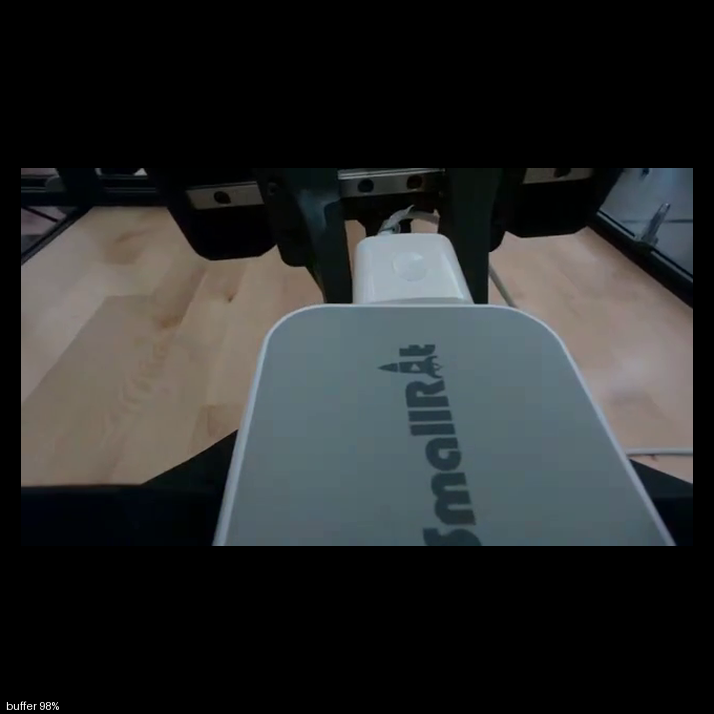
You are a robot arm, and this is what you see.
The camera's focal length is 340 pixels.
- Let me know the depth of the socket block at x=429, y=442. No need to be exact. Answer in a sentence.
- The camera is 52 millimeters from the socket block at x=429, y=442.
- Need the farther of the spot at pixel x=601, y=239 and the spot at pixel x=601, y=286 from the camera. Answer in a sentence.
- The spot at pixel x=601, y=239 is the farther one.
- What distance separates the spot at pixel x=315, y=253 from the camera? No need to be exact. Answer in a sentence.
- The depth is 120 millimeters.
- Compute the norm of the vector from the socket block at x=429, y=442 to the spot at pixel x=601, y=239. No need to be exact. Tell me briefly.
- About 546 millimeters, straight-line.
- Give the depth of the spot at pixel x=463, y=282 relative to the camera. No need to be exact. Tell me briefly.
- Estimated at 87 millimeters.
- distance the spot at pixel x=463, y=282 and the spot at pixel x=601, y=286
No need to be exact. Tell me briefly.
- Looks like 384 millimeters.
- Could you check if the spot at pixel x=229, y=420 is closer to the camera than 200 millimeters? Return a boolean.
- false
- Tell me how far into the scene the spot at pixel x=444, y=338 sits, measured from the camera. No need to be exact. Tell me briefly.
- Maybe 67 millimeters.
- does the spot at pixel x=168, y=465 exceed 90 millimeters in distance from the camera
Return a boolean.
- true
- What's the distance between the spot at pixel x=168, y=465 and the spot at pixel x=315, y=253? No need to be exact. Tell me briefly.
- 177 millimeters
